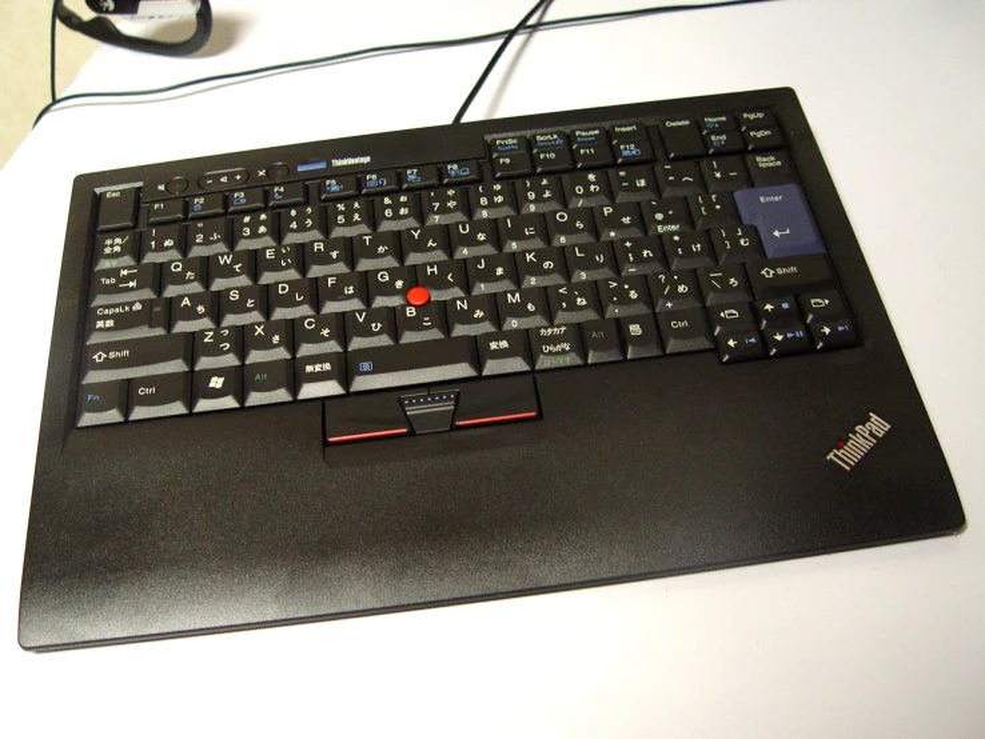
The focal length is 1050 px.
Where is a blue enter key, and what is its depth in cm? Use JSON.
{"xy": [781, 219], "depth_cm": 40.4}
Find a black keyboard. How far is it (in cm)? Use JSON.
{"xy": [467, 370], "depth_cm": 38.0}
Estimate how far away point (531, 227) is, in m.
0.406
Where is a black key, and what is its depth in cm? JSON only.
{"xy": [413, 364], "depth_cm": 38.1}
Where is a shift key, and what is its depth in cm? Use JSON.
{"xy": [138, 358], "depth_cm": 38.6}
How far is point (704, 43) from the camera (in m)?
0.494
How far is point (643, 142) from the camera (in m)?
0.423
